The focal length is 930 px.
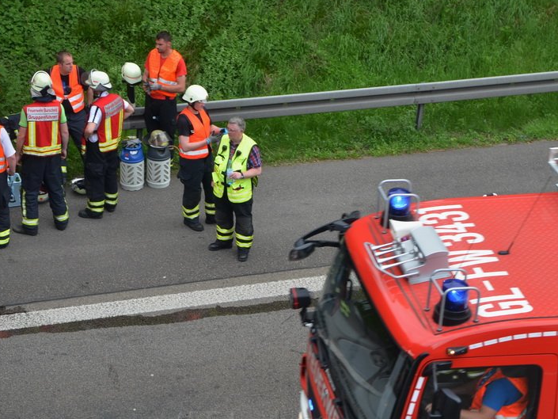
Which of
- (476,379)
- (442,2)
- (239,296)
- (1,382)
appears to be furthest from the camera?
(442,2)

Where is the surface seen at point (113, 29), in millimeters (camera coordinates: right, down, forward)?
(-2430, -2639, 13570)

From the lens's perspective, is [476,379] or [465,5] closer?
[476,379]

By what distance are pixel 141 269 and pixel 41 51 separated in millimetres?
5013

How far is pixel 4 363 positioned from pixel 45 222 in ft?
9.39

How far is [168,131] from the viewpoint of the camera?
11960 mm

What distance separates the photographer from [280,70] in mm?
13672

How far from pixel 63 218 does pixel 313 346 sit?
5.12m

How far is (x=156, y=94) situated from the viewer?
38.8 ft

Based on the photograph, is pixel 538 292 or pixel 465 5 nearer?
pixel 538 292

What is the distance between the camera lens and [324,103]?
12483mm

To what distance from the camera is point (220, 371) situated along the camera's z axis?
25.8 ft

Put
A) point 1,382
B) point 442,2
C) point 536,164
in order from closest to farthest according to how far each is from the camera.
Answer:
1. point 1,382
2. point 536,164
3. point 442,2

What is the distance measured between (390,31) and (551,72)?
2.65 metres

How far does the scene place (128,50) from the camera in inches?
530

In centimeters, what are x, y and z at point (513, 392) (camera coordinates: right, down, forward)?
(125, 98, 500)

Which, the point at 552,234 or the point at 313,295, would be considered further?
the point at 313,295

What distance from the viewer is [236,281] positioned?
936 cm

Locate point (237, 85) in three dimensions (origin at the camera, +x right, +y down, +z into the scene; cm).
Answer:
(-60, -179, 1339)

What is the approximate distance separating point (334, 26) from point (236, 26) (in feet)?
5.11

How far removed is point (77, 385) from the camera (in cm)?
764

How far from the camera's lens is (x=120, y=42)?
13518mm

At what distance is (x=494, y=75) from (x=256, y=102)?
4126 mm
